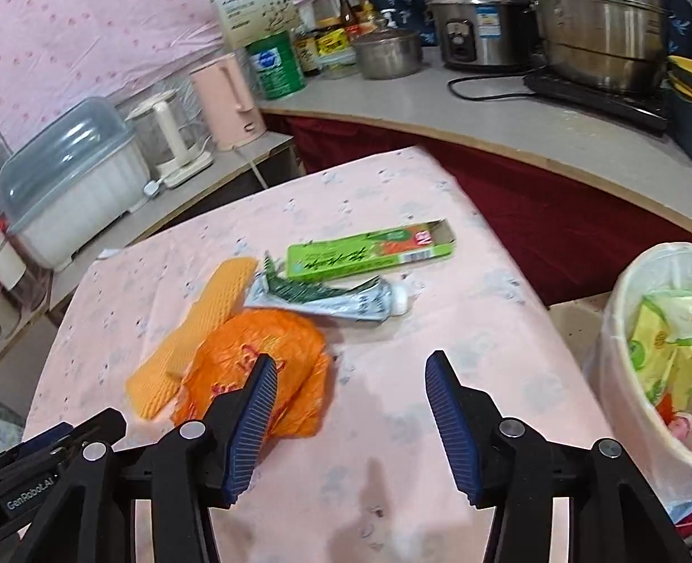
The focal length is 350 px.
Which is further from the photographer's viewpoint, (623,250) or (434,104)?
(434,104)

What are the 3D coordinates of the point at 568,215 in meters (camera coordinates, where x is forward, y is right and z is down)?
(0.496, 0.374, -0.110)

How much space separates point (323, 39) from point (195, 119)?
18.74 inches

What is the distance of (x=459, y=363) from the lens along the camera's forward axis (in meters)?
0.254

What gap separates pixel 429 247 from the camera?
1.054 ft

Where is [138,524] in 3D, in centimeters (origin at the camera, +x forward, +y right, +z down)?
(20.9, -18.2, 21.2)

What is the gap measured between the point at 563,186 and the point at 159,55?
1.039 m

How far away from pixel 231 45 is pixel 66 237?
635 mm

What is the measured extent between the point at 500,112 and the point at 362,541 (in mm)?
591

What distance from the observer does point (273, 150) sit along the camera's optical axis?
0.755 m

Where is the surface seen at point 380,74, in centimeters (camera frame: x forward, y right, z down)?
(75.1, 8.3, -51.0)

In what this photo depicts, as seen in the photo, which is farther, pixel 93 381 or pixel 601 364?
pixel 93 381

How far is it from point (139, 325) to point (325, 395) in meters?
0.283

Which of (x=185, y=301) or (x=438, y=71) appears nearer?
(x=185, y=301)

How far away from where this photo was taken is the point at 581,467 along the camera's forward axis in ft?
0.209

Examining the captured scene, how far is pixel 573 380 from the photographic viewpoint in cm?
21.4

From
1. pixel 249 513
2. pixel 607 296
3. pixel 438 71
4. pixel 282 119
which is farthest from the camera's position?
pixel 282 119

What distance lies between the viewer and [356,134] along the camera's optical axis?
694 millimetres

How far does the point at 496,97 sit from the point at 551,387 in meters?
0.525

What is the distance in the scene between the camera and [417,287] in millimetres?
320

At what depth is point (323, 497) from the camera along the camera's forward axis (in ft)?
0.684

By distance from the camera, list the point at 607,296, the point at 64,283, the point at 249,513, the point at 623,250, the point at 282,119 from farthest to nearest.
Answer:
the point at 282,119
the point at 64,283
the point at 607,296
the point at 623,250
the point at 249,513

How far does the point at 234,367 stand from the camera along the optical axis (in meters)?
0.241
